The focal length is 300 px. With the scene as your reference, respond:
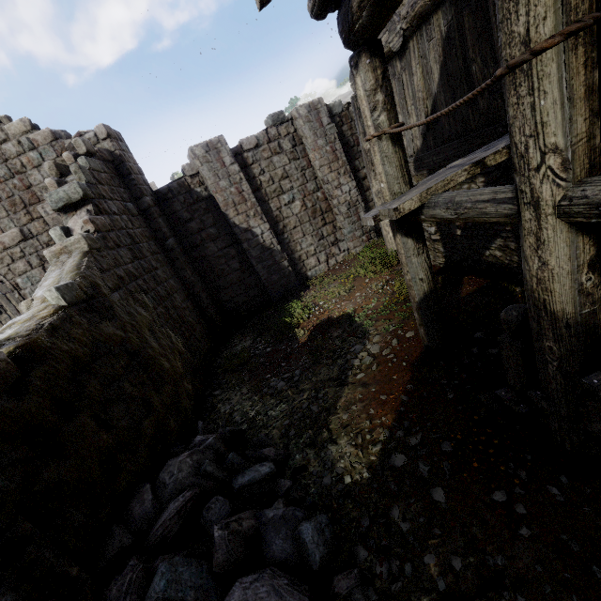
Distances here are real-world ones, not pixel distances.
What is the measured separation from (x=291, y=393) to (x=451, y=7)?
6.98m

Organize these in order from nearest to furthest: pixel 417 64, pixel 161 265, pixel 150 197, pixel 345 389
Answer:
1. pixel 345 389
2. pixel 417 64
3. pixel 161 265
4. pixel 150 197

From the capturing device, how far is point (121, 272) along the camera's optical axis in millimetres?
6727

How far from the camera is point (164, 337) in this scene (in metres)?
7.09

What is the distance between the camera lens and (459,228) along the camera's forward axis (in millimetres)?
6598

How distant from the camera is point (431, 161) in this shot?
6414 mm

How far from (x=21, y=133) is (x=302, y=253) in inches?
380

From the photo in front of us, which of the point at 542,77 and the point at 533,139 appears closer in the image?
the point at 542,77

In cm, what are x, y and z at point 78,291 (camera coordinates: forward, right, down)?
(508, -376, -15)

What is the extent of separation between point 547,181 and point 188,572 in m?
4.58

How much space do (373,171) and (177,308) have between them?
7059 mm

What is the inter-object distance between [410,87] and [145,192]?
8104mm

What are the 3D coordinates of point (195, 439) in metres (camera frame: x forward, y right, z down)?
(4.92, -1.71, 2.28)

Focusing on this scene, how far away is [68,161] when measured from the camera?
805 cm

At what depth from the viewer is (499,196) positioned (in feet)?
7.98

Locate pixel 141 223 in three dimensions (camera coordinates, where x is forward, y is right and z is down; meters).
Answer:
(9.08, -4.81, -2.34)

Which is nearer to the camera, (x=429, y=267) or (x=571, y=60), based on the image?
(x=571, y=60)

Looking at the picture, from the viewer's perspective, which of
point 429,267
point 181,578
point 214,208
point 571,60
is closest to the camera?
point 571,60

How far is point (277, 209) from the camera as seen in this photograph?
1219 centimetres

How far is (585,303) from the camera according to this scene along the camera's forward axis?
2.19m

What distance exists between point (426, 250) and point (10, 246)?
478 inches

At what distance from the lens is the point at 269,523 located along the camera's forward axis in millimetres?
3361

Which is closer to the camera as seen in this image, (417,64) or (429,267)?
(429,267)
